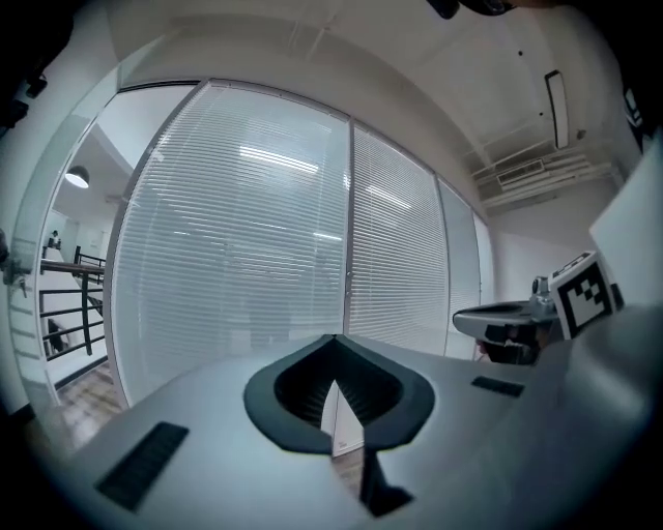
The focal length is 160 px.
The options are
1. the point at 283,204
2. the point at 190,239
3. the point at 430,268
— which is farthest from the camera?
the point at 430,268

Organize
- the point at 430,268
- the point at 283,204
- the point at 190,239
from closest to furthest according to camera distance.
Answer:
1. the point at 190,239
2. the point at 283,204
3. the point at 430,268

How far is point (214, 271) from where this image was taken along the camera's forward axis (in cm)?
52.5

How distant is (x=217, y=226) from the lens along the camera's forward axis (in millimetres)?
546

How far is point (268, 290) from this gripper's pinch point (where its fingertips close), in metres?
0.57

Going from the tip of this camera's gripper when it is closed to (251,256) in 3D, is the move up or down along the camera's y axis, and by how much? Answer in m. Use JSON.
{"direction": "up", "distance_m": 0.084}

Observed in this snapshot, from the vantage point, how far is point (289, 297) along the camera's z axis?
63.6cm

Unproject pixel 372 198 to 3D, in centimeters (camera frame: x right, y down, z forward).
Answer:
(24.2, -40.4, 90.7)

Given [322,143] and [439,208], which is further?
[439,208]

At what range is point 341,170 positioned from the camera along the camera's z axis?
0.84 m

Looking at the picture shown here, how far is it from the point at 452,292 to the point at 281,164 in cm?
159.8

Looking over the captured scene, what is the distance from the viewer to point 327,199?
776 millimetres

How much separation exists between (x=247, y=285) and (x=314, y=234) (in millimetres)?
369

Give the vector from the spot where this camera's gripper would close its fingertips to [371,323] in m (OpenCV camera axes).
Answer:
(0.192, 0.261, 0.666)

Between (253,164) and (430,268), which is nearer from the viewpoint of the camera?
(253,164)

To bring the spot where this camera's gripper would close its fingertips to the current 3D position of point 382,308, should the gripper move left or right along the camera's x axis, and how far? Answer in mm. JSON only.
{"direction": "right", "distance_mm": 265}

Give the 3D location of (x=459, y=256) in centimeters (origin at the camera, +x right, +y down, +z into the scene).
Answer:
(128.0, -7.5, 133.5)

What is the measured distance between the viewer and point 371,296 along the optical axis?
0.80m

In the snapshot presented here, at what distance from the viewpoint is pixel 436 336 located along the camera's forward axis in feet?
3.35

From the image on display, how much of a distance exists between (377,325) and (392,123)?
5.678 feet

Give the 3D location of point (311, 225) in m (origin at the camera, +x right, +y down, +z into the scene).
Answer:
(-0.103, -0.182, 0.721)

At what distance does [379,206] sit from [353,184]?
21.0 cm

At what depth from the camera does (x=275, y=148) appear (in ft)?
2.26

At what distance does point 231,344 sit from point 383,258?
0.85m

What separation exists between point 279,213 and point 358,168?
2.004 feet

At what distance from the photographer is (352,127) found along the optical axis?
94.0 cm
